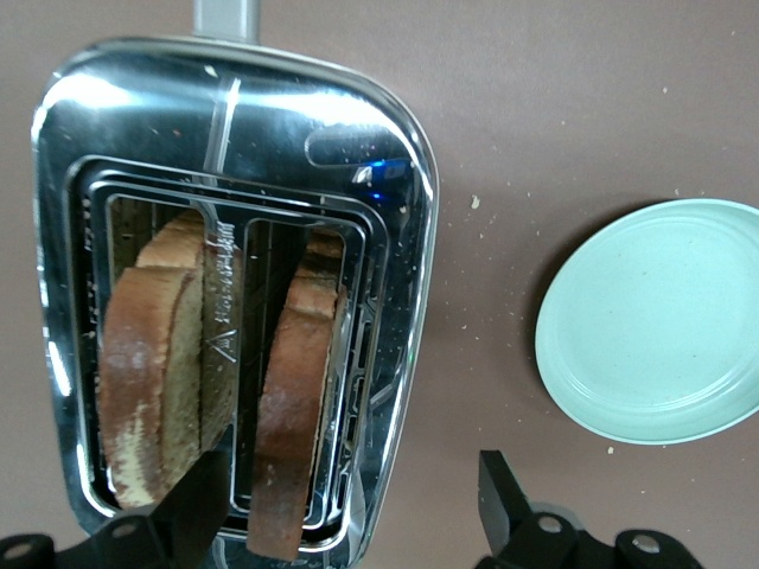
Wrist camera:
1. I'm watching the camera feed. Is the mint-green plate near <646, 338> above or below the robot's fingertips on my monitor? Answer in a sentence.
In the frame, the mint-green plate near <646, 338> is above the robot's fingertips.
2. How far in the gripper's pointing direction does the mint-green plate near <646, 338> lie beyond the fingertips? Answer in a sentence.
Counting only the direction the gripper points, the mint-green plate near <646, 338> is ahead of the jaw tips by 19.6 cm.
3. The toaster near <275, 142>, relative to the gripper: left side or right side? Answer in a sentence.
For alignment with the toaster near <275, 142>, the direction of travel is left.
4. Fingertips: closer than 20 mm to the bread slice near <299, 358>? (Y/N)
N
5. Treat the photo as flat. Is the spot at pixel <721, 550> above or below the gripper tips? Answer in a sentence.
In the photo, the spot at pixel <721, 550> is below the gripper tips.
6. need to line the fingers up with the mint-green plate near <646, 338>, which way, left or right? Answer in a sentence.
To reach the mint-green plate near <646, 338>, the hand has to go right.
